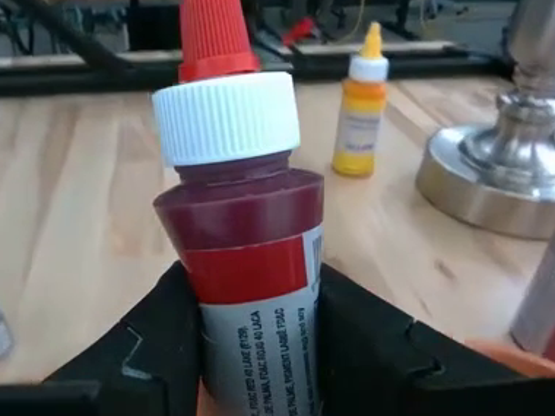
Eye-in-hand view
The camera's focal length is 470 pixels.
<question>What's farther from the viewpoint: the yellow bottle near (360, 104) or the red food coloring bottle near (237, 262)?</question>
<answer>the yellow bottle</answer>
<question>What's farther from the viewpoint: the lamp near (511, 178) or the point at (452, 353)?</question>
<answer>the lamp near (511, 178)</answer>
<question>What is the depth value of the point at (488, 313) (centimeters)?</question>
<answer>28.3 centimeters</answer>
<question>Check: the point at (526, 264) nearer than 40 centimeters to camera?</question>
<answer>yes</answer>
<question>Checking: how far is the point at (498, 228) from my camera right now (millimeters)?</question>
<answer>350 millimeters</answer>
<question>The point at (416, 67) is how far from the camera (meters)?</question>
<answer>0.653 meters</answer>
